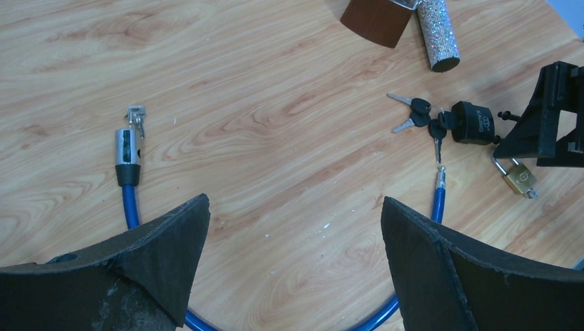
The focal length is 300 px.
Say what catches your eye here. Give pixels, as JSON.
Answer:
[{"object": "blue cable lock", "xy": [129, 203]}]

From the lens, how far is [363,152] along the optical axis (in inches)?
15.21

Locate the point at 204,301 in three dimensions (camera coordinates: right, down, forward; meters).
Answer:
(-0.096, 0.136, 0.305)

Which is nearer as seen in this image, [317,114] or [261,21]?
[317,114]

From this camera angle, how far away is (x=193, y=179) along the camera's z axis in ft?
1.114

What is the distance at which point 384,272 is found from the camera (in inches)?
13.56

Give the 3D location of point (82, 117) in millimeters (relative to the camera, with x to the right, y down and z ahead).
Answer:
(-247, -58, 339)

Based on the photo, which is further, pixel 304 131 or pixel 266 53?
pixel 266 53

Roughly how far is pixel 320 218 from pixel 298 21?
286mm

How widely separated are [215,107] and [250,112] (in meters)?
0.044

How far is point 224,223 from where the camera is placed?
1.086 ft

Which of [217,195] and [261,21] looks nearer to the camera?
[217,195]

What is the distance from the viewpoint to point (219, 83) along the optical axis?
1.250 ft

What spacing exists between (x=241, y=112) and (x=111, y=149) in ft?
0.505

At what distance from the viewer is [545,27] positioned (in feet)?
1.705

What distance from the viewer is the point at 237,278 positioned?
12.46 inches

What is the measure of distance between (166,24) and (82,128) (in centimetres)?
17.2

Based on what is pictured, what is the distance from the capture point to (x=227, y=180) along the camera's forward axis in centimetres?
34.6
